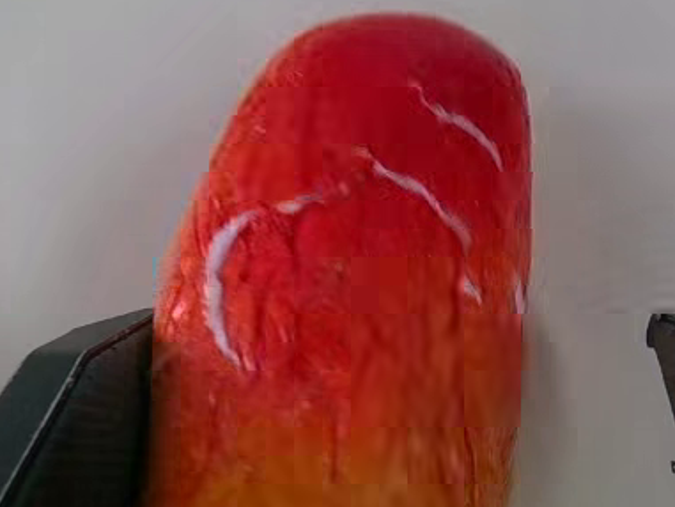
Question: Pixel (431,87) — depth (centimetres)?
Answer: Roughly 9.1 centimetres.

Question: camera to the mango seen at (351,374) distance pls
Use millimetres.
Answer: I'd say 72 millimetres.

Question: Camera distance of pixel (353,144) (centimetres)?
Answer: Its depth is about 8.4 centimetres.

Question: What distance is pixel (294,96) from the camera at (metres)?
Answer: That's 0.089 metres.

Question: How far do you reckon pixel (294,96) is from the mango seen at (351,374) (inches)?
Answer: It comes to 1.5 inches.

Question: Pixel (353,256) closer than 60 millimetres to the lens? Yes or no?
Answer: No.

